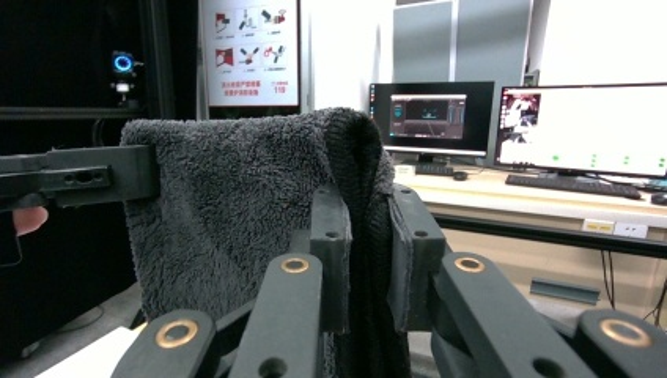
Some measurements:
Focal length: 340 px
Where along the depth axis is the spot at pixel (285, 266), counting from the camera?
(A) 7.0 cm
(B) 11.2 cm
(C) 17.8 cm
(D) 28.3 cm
(A) 7.0 cm
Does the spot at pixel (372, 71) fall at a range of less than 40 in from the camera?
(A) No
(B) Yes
(A) No
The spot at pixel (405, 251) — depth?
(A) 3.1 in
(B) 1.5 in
(A) 3.1 in
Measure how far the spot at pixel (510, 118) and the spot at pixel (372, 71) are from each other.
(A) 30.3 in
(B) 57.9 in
(A) 30.3 in
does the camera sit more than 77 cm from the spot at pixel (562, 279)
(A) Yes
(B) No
(A) Yes
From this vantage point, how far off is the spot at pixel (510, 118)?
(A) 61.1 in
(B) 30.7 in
(A) 61.1 in
